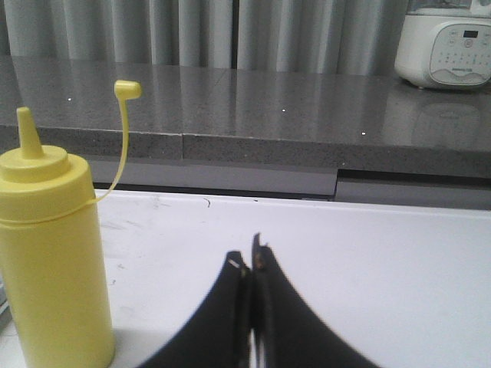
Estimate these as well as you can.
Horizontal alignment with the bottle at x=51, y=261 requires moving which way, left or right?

left

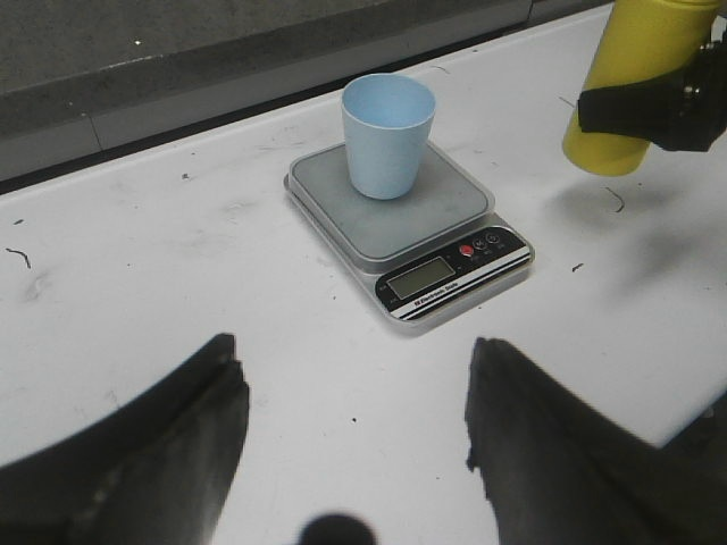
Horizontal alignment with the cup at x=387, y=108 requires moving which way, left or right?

right

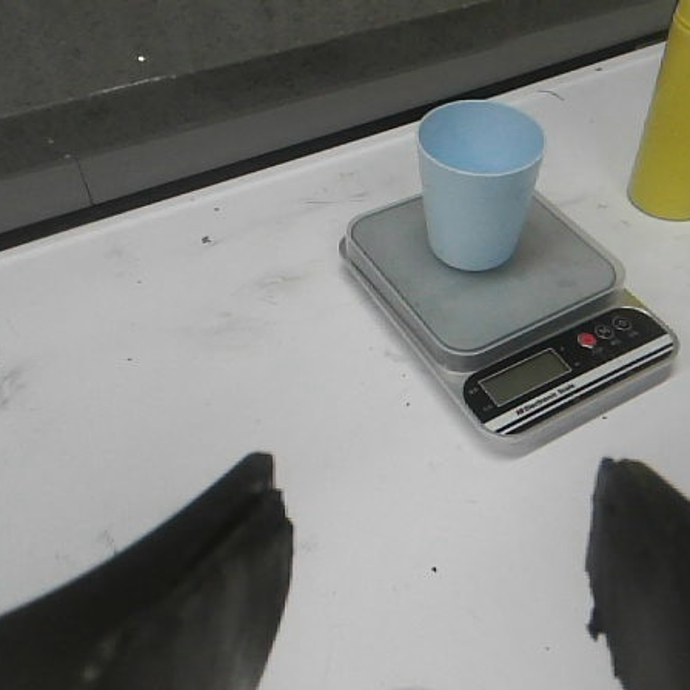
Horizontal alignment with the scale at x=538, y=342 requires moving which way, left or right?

right

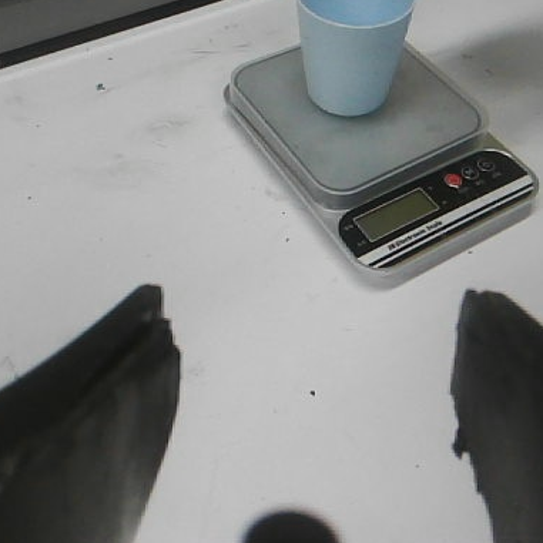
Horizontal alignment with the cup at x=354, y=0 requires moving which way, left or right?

right

